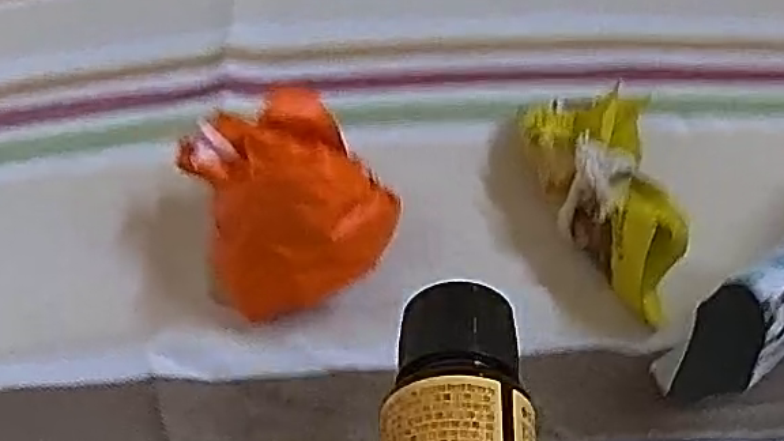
The yellow wrapper is the destination. Which way should the orange bag near <304, 219> be pushed: left or right?
Right.
Is the orange bag near <304, 219> narrow enough for the jaws at an opening of 2 cm? Answer yes or no.
No.
